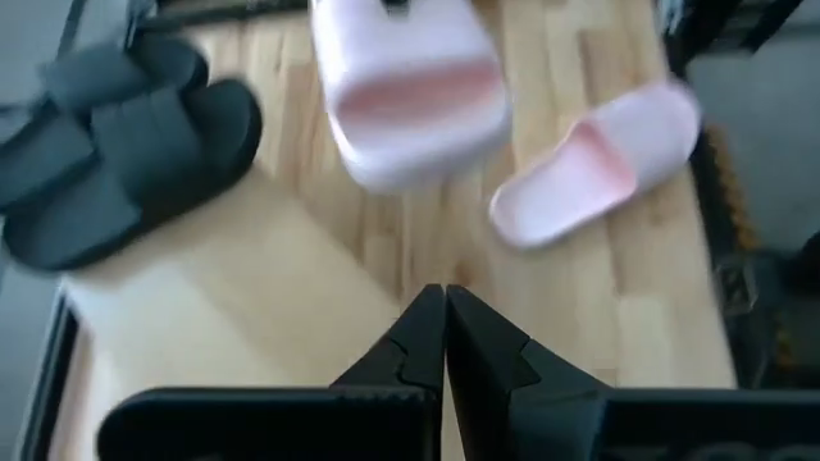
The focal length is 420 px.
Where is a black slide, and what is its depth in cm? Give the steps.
Pixel: (172, 141)
Edges: (94, 109), (159, 224)
Apparent span = √((159 − 94)² + (224 − 109)²) = 132 px
Actual span ≈ 10.2 cm
Depth = focal length × actual span / apparent span = 420 × 10.2 / 132 = 32.5 cm
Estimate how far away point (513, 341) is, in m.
0.073
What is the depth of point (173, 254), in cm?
34.8
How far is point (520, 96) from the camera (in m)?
0.508
